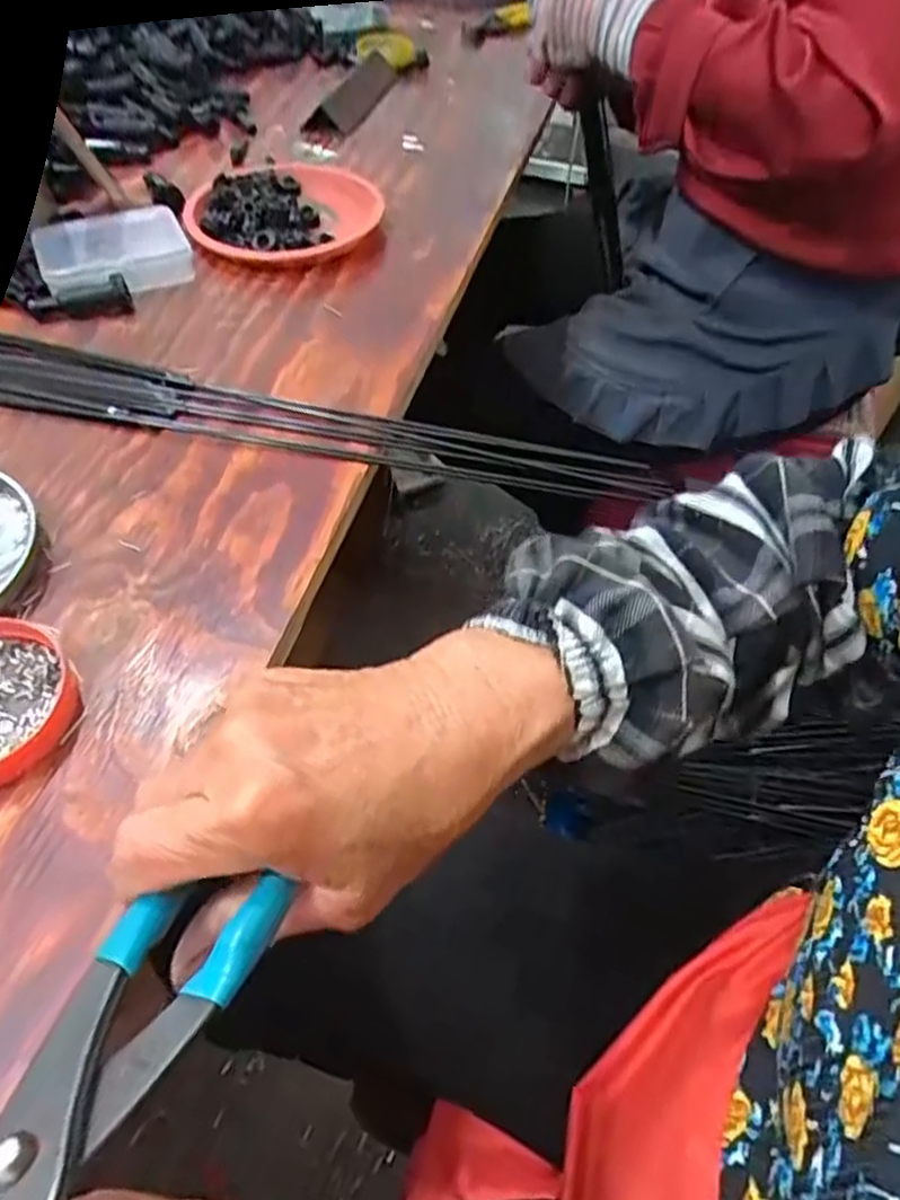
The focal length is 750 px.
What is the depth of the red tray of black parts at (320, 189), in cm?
61.0
